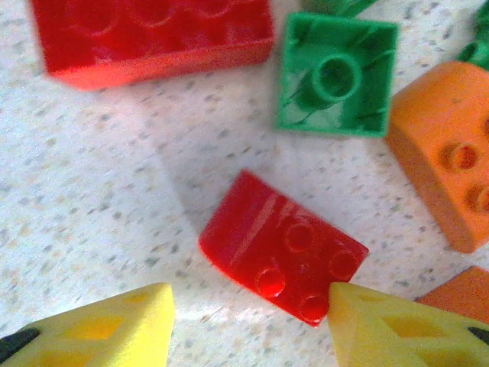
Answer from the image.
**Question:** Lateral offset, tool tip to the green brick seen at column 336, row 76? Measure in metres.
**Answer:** Just about 0.026m right.

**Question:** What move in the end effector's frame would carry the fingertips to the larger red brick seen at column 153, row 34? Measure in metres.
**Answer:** You'd move 0.027m left, 0.073m up and 0.024m forward.

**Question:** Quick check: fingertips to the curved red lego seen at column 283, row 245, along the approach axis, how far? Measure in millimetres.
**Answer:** About 8mm, forward only.

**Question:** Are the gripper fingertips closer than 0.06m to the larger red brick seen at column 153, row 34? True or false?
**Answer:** False

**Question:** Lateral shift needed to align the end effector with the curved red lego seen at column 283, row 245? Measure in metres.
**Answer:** Something like 0.010m right.

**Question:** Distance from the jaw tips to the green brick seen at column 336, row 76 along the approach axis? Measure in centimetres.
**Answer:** Roughly 2.8cm.

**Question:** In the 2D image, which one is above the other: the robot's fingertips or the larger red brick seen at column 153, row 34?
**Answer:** The larger red brick seen at column 153, row 34 appears above the robot's fingertips in the 2D image.

